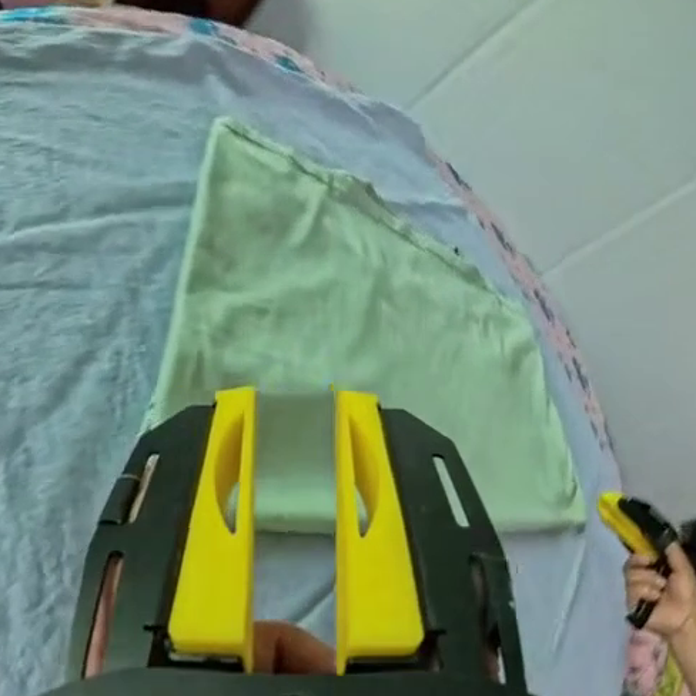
| the green shirt at (347, 305) distance to camera | 33.9 cm |
| point (127, 293) depth (from camera) | 22.5 cm |
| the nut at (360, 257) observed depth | No nut in this image |
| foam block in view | N |
| farther item, point (522, 561) vs point (256, 298) | Point (522, 561) |
